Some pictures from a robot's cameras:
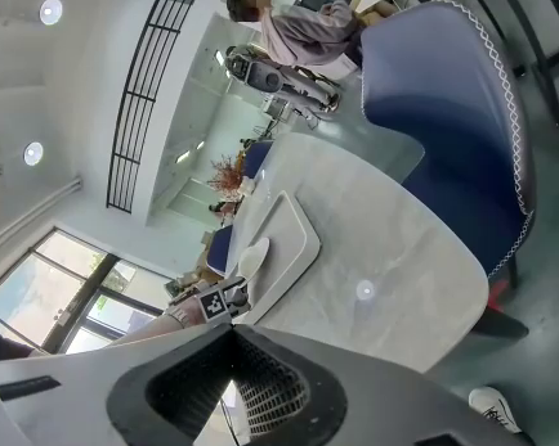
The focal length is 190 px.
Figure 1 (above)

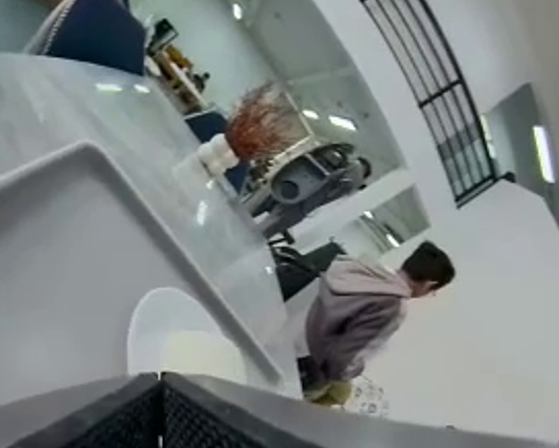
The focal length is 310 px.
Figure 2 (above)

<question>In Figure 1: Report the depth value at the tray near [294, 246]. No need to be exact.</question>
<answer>The distance from the camera to the tray near [294, 246] is 0.4 m.</answer>
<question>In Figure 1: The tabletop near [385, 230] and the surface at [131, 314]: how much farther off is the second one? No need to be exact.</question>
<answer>The depth offset of the surface at [131, 314] relative to the tabletop near [385, 230] is 2.5 m.</answer>
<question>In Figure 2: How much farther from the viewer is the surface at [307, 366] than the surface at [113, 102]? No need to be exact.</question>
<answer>Seen from the camera, the surface at [307, 366] lies further off than the surface at [113, 102] by about 0.9 m.</answer>
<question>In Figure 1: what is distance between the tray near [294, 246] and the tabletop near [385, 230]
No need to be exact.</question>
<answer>The 3D distance between the tray near [294, 246] and the tabletop near [385, 230] comes to 0.2 m.</answer>
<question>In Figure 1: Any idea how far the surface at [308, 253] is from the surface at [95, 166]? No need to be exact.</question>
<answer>The estimated distance from the surface at [95, 166] to the surface at [308, 253] is 5.5 m.</answer>
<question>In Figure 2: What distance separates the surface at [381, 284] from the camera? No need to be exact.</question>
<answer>Judging by eye, the surface at [381, 284] is 1.3 m from the camera.</answer>
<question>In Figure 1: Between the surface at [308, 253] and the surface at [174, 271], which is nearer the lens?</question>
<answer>Of the surface at [174, 271] and the surface at [308, 253], the lower depth value goes to the surface at [308, 253].</answer>
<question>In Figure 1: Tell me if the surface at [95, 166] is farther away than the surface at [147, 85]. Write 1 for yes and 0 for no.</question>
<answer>1</answer>
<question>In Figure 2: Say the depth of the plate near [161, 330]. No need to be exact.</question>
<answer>The distance from the camera to the plate near [161, 330] is 0.2 m.</answer>
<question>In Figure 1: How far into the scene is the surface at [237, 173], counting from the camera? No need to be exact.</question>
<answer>The surface at [237, 173] is at a depth of 1.0 m.</answer>
